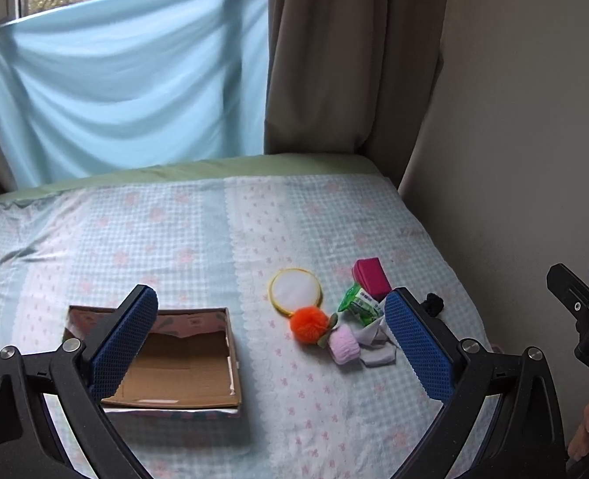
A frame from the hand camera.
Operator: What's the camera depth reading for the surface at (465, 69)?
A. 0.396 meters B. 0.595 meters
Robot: B
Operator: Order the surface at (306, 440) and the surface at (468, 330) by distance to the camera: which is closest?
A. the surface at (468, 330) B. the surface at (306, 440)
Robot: B
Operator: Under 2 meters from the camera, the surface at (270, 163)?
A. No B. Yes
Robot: B
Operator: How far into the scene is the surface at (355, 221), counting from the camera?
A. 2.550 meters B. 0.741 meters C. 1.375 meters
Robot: B
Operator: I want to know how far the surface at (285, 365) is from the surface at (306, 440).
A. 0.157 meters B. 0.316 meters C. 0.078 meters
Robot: A
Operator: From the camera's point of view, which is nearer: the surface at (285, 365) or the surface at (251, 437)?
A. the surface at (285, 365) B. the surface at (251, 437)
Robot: B
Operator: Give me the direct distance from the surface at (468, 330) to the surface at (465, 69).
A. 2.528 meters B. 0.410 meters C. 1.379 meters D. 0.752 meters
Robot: D
